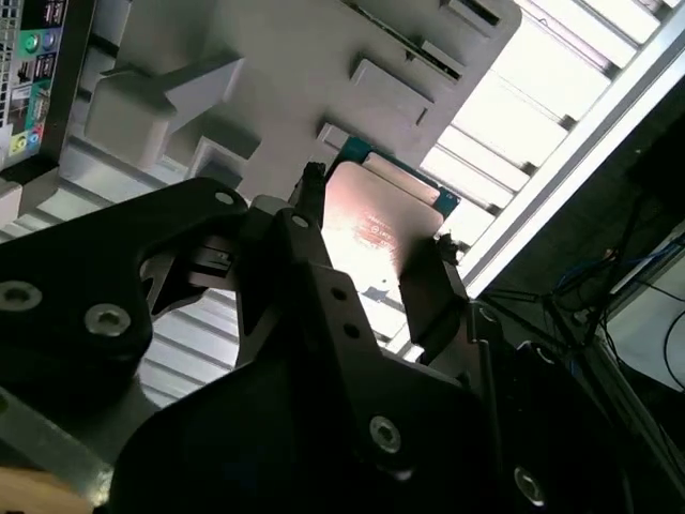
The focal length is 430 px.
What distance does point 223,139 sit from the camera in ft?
0.932

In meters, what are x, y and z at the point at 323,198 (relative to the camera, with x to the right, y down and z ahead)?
(-0.005, -0.017, 0.130)

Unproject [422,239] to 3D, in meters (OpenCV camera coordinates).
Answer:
(0.029, -0.006, 0.150)

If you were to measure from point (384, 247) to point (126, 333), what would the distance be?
0.101 metres

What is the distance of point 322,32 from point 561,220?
3.864ft

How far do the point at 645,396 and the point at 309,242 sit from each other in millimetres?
1852

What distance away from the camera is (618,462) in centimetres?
8.1

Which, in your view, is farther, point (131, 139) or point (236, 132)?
point (236, 132)

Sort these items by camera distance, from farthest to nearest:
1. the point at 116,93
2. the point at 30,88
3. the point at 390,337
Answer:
the point at 390,337 > the point at 30,88 > the point at 116,93

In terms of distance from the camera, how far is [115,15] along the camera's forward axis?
0.909 feet

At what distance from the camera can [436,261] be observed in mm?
144

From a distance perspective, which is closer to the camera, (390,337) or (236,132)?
(236,132)

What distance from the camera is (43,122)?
0.297 metres

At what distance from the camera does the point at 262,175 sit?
0.322 metres

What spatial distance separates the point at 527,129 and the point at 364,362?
284 millimetres

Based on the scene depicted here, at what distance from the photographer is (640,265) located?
103.4 cm

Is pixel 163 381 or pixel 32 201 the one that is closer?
pixel 32 201

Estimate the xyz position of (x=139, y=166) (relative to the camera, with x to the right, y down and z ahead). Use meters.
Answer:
(-0.084, -0.037, 0.177)

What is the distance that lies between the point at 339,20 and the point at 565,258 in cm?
126.2

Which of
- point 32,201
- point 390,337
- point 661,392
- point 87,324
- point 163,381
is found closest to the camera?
point 87,324

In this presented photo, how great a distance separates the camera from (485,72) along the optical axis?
27.6 cm

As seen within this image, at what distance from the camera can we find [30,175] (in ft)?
0.965

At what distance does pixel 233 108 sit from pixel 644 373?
1.572 metres
